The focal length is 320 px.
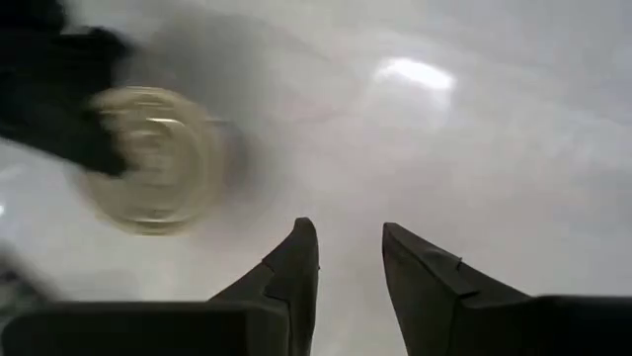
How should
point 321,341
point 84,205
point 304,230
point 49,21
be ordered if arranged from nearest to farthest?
point 304,230 → point 49,21 → point 321,341 → point 84,205

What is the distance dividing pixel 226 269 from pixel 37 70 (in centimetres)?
16.4

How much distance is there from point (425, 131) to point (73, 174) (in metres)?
0.305

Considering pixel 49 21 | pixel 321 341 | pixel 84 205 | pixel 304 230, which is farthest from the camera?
pixel 84 205

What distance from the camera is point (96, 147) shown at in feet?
0.579

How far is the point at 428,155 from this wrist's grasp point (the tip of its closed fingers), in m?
0.110

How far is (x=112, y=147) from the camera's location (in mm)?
179

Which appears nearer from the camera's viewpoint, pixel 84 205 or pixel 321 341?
pixel 321 341

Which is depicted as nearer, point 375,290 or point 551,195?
point 551,195

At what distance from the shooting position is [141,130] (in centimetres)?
17.8

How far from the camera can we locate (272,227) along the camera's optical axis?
9.07 inches

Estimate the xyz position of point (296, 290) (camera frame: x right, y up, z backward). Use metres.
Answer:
(-0.005, -0.023, -0.066)

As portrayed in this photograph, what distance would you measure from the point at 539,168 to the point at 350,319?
0.149 meters

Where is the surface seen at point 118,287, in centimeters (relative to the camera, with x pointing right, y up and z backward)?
(-17.6, -9.4, -27.6)

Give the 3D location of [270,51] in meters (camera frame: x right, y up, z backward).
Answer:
(-0.035, 0.091, -0.228)

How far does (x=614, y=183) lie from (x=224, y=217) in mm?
242

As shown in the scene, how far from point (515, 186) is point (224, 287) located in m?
0.211

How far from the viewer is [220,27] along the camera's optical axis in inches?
9.41

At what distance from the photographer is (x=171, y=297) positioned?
25.9 centimetres

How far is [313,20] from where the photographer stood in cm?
21.7

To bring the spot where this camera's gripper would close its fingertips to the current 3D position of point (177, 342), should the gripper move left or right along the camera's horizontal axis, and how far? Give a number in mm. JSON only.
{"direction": "left", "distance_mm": 27}

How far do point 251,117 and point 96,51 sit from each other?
103mm

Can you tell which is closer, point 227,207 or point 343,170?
point 343,170

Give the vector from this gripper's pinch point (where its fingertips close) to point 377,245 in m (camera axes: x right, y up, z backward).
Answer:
(0.027, -0.024, -0.099)

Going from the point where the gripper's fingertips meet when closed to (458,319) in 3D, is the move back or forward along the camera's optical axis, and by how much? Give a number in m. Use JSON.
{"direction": "back", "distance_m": 0.051}

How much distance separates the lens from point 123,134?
0.179 m

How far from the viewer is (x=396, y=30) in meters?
0.201
